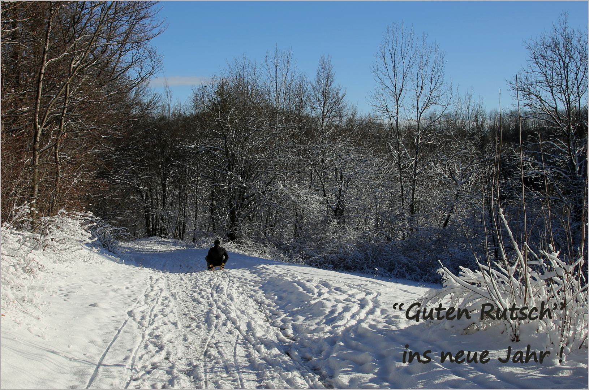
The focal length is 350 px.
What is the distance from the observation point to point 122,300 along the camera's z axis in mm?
7258

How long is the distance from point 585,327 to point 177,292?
7.42m

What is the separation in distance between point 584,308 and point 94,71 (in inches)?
677

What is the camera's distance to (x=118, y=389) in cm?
364

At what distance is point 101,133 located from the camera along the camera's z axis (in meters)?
18.5

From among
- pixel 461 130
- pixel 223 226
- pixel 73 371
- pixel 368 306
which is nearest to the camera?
pixel 73 371

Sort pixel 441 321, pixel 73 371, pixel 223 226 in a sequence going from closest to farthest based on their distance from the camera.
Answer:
pixel 73 371, pixel 441 321, pixel 223 226

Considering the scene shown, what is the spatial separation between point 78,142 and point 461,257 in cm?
1834

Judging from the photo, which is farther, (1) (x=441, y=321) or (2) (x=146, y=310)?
(2) (x=146, y=310)

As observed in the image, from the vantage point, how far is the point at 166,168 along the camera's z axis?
32.2m

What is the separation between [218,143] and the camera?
2014cm

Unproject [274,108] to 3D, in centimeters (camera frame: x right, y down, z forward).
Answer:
(-137, -600, 2458)

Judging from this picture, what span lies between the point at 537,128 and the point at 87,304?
98.2 ft

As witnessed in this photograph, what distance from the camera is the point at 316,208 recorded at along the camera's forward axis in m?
19.2

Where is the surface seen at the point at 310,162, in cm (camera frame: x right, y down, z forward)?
(97, -195, 2130)

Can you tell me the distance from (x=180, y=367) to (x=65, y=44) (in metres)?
13.6

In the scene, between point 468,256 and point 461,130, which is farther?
point 461,130

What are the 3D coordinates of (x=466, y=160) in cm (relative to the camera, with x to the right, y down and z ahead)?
(1022, -207, 2102)

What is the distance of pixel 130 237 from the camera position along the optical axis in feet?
114

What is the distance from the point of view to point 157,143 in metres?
31.0

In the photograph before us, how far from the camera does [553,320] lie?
3.93 metres

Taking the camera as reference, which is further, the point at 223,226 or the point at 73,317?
the point at 223,226

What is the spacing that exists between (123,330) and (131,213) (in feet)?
104
